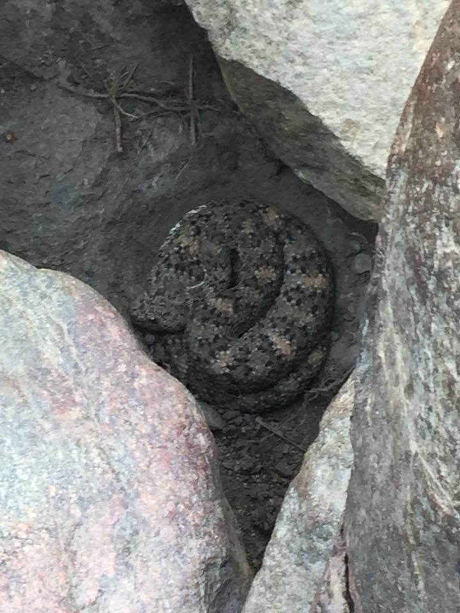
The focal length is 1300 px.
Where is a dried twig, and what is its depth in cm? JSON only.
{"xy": [148, 99], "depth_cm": 104.8}
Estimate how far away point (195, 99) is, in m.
1.05
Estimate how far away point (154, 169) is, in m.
1.06
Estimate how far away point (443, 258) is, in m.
0.64
